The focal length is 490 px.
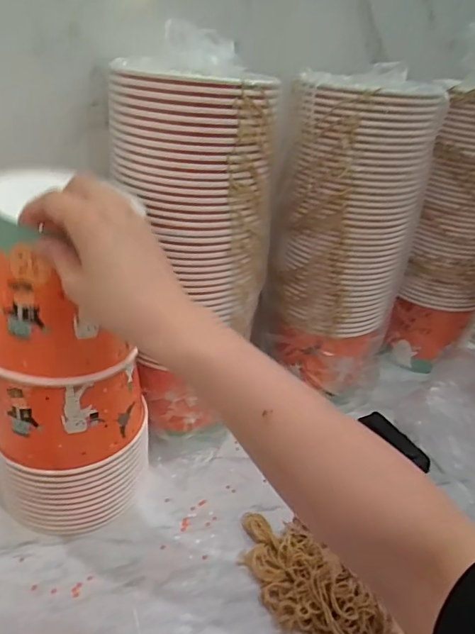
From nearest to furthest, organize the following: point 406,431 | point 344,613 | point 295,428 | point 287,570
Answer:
point 295,428
point 344,613
point 287,570
point 406,431

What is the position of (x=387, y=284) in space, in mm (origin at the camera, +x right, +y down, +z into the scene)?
(202, -44, 656)

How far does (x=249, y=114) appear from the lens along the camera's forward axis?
0.447 meters

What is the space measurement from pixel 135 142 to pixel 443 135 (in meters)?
0.443

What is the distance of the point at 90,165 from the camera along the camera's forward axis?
1.835 ft

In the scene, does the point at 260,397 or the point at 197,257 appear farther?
the point at 197,257

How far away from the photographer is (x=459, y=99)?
0.635 meters

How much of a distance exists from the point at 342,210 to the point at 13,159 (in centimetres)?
36.2

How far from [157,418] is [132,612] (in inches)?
8.12

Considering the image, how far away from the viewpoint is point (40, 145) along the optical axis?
0.508 metres

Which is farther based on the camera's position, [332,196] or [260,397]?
[332,196]

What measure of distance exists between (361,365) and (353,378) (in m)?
0.022

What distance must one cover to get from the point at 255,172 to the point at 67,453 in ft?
1.087

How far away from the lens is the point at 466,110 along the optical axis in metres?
0.640

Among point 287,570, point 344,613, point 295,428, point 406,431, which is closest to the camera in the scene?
point 295,428

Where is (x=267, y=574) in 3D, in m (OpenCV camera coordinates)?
(0.030, 0.259, 0.490)

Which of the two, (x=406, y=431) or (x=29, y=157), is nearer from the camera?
(x=29, y=157)

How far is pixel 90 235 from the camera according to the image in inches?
11.90

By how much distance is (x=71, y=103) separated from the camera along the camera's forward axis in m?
0.516

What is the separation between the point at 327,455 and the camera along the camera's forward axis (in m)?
0.298

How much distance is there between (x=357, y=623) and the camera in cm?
44.0

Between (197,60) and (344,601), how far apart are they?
1.748ft

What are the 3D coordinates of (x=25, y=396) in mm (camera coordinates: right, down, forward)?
(-194, 72, 445)
